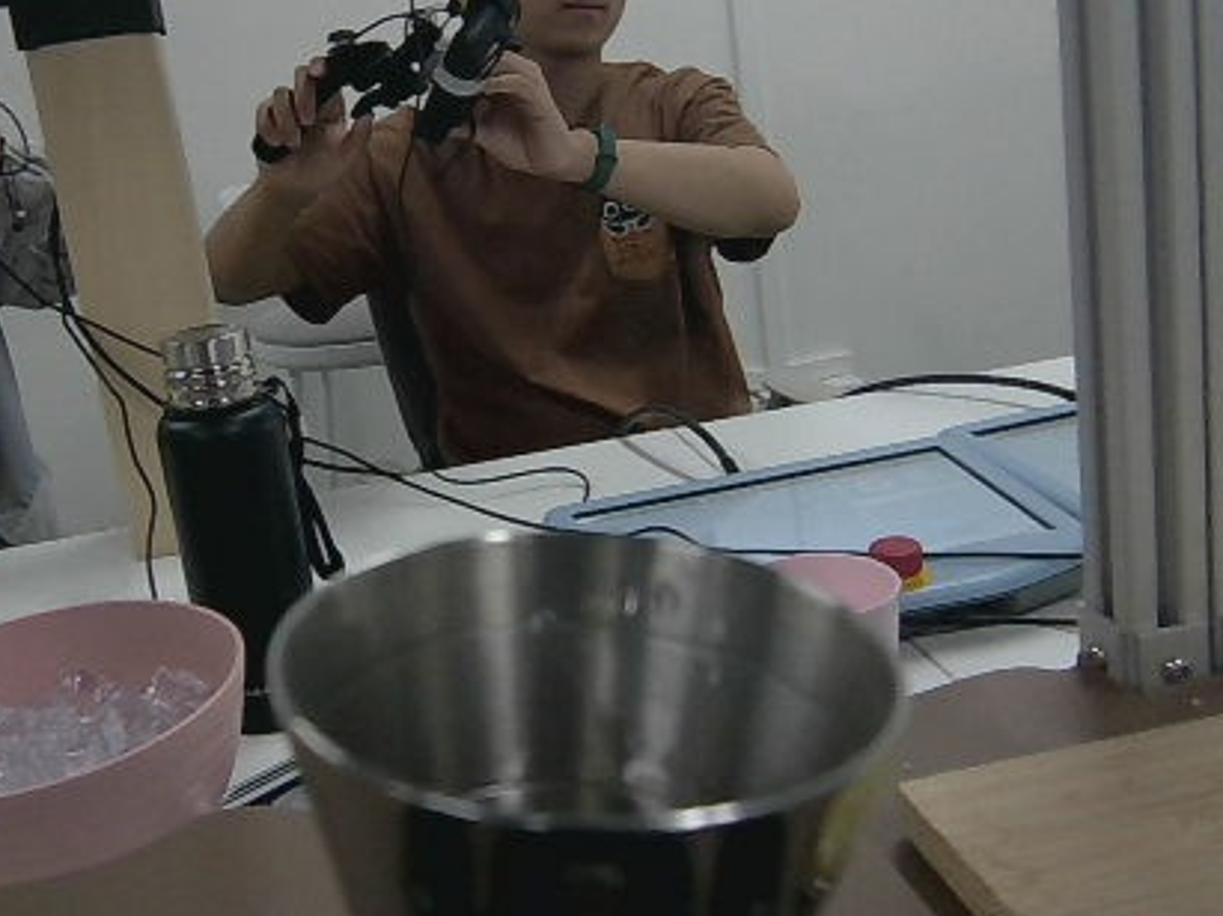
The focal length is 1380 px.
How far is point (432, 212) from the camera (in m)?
1.52
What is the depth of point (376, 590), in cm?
27.6
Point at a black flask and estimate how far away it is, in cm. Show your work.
Pixel: (221, 423)
Endpoints: (205, 325), (272, 730)
Apparent size = sqrt((272 - 205)^2 + (730 - 325)^2) = 411 px
Actual size ≈ 22.8 cm
Depth = focal length * actual size / apparent size = 1380 * 22.8 / 411 = 76.6 cm
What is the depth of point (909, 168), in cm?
250.3
